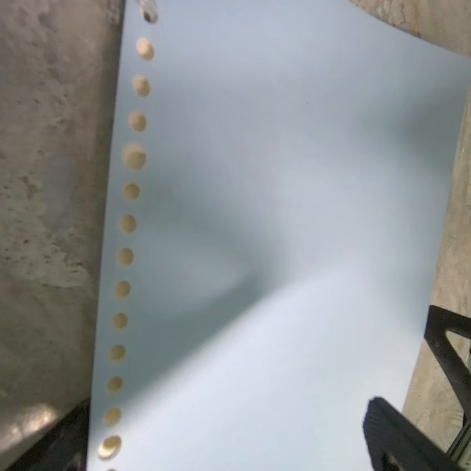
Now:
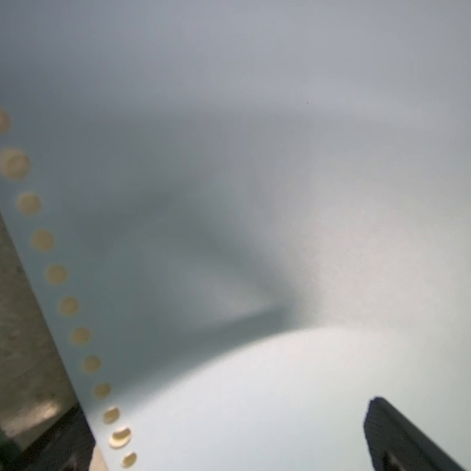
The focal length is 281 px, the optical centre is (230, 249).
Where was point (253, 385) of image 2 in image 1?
[214, 455]
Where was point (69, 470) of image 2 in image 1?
on the gripper
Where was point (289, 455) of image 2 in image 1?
out of view
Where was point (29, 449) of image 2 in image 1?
on the gripper
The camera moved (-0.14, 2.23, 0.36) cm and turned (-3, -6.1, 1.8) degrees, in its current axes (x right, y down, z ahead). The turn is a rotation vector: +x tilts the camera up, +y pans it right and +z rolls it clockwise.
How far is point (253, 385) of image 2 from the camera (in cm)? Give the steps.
Match in image 1: (214, 455)
Lens distortion: small, but non-square pixels can throw off triangulation
Depth by eye ≈ 12.6 cm
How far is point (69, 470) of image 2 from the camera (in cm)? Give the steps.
Match in image 1: it moves with the camera, so can't triangulate
Depth by eye ≈ 8.0 cm
